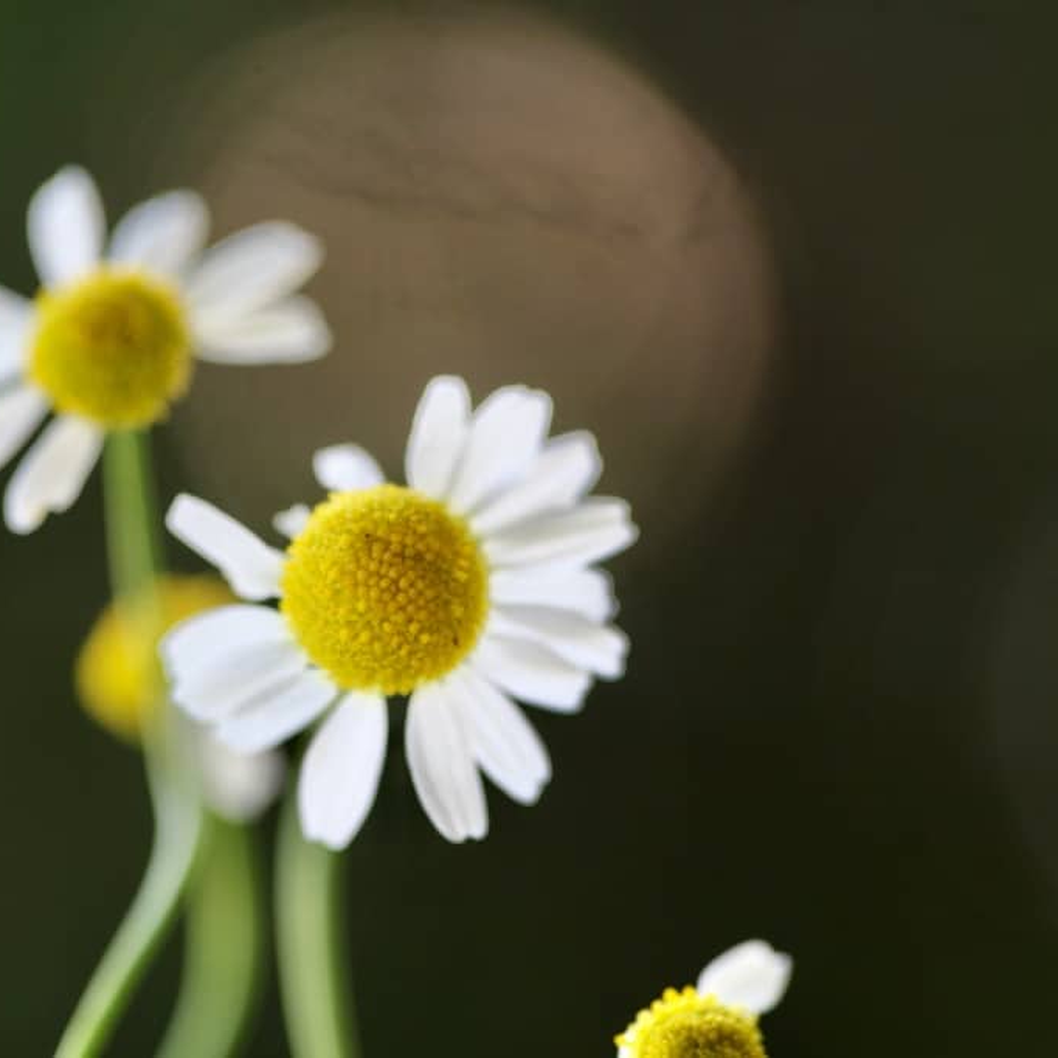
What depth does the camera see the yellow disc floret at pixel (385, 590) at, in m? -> 0.087
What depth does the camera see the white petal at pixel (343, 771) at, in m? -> 0.086
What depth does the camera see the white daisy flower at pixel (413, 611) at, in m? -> 0.087
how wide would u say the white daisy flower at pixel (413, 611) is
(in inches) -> 0.7
